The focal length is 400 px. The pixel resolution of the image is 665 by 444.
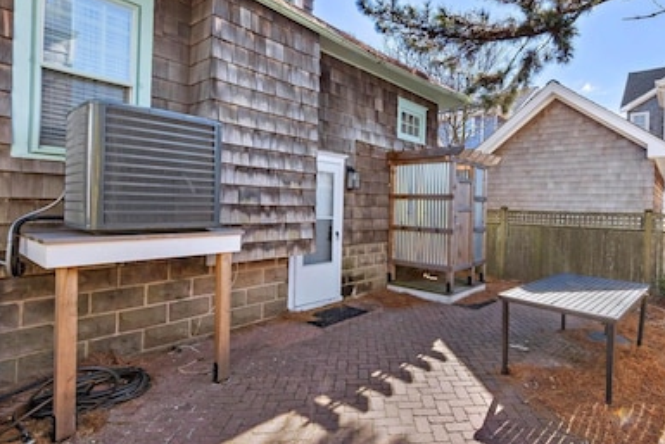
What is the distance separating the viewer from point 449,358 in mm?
4007

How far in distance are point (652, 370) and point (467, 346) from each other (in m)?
1.77

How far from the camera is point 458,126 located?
18.3 m

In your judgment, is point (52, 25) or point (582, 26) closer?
point (52, 25)

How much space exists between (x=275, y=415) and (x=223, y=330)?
92cm

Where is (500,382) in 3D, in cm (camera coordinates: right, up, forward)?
(152, -142, 340)

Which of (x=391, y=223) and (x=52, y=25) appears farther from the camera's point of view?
(x=391, y=223)

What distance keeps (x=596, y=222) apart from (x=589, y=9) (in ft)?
13.3

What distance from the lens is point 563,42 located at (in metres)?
4.63

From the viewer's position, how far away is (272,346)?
4.50m

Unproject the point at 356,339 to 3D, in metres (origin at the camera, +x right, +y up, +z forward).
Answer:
(0.34, -1.33, 4.65)

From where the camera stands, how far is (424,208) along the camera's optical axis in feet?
22.1

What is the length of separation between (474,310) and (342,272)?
211 cm

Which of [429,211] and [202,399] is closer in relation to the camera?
[202,399]

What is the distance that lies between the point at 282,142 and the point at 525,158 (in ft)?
26.4

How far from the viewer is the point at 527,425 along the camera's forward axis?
9.01ft

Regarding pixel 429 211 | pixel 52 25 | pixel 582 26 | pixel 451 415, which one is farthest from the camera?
pixel 429 211

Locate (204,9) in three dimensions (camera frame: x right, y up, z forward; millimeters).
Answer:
(-1284, 2267, 4477)

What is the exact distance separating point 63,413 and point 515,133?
35.7ft

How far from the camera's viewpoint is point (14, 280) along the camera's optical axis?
3.79m

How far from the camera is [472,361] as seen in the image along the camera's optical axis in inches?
153

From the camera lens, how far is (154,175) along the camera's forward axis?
3.29m

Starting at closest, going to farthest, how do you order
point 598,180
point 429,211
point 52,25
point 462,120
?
1. point 52,25
2. point 429,211
3. point 598,180
4. point 462,120
